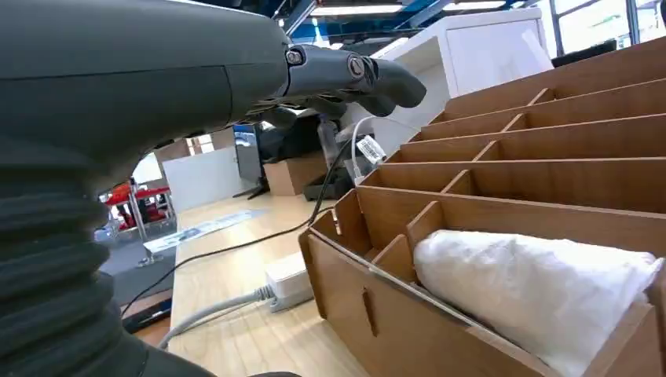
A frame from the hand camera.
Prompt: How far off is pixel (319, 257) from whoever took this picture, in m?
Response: 0.224 m.

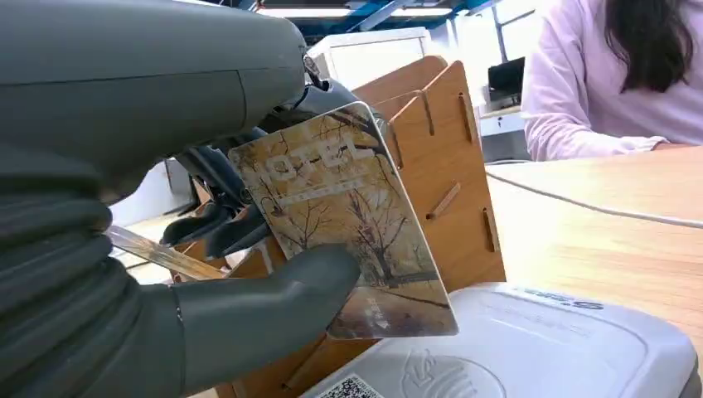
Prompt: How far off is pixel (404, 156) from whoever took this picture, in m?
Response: 0.163 m.

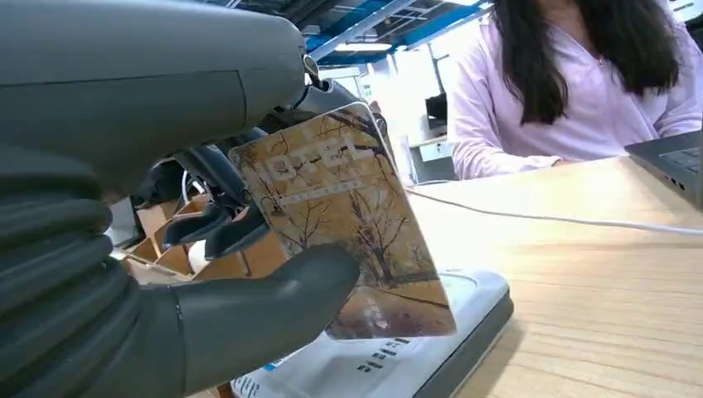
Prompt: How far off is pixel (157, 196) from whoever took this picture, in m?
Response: 1.037 m.

